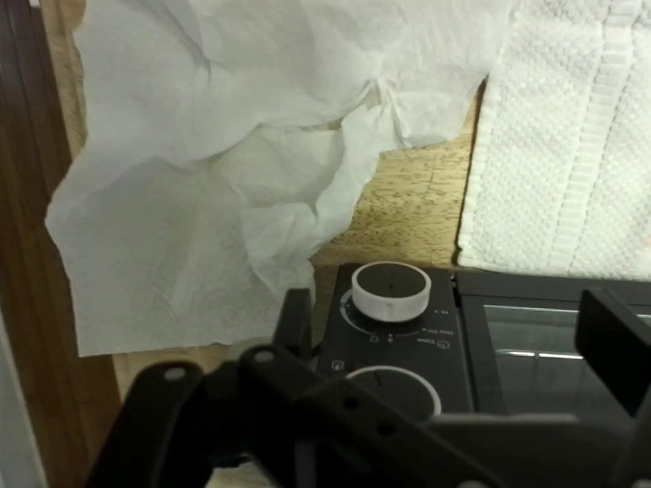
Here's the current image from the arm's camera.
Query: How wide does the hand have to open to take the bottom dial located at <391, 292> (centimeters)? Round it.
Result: 4 centimeters
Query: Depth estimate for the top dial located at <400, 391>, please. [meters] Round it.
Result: 0.20 meters
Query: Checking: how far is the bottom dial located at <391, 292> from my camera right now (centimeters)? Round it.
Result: 26 centimeters
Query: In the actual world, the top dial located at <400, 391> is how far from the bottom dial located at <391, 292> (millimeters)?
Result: 70 millimeters
